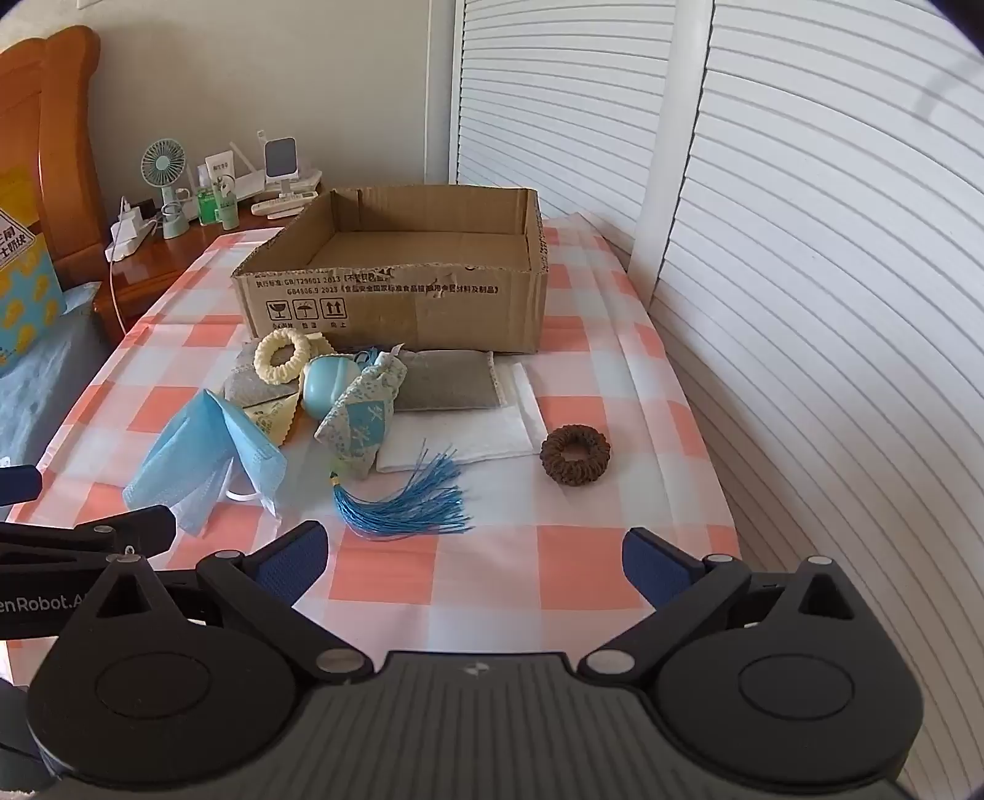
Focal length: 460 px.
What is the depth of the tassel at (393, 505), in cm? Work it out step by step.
True size ≈ 7.6 cm
Edge pixels: (340, 516), (461, 491)
Size in the image = √((461 − 340)² + (516 − 491)²) = 124 px
Depth = focal length × true size / size in the image = 460 × 7.6 / 124 = 28.2 cm
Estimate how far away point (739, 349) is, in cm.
39.8
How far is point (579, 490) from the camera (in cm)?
28.2
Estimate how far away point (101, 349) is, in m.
0.625
